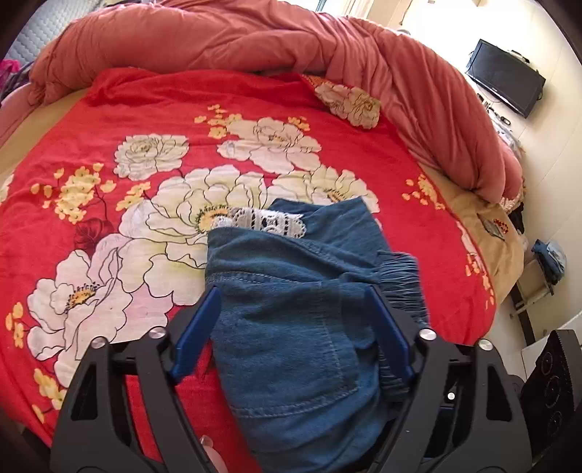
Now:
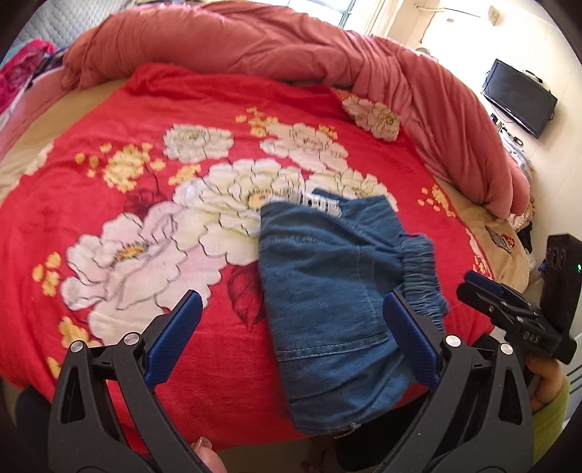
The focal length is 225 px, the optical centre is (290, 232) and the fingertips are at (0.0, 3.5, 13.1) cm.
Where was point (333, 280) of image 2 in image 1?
[289, 327]
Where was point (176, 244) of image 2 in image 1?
[121, 285]
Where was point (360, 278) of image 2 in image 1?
[323, 320]
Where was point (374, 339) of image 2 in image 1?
[339, 393]
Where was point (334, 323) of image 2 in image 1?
[289, 381]
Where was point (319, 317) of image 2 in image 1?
[271, 374]
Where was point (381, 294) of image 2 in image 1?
[349, 337]
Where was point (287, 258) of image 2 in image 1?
[235, 301]
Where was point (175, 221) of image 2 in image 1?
[120, 256]
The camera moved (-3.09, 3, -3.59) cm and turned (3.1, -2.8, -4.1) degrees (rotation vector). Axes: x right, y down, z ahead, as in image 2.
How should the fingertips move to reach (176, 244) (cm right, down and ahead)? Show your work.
Match in image 1: (121, 285)
Lens distortion: too large to triangulate
Depth by eye ≈ 17.9 cm
Right of the camera ≈ -10.0 cm
Down from the camera ≈ 1.1 cm
From the fingertips = (right, down, depth) - fingertips = (-10.0, 1.1, 17.9) - (0.0, 3.5, 13.1) = (-10.0, -2.4, 4.8) cm
If I closed now, would that point be between the fingertips? no
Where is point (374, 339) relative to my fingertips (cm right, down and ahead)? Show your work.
Match in image 1: (339, 393)
Lens distortion: too large to triangulate
Depth by eye ≈ 13.3 cm
Right of the camera ≈ 5.7 cm
Down from the camera ≈ 7.3 cm
From the fingertips = (right, down, depth) - fingertips = (5.7, 7.3, 13.3) - (0.0, 3.5, 13.1) = (5.7, 3.8, 0.2) cm
If I closed now, would that point be between the fingertips? no
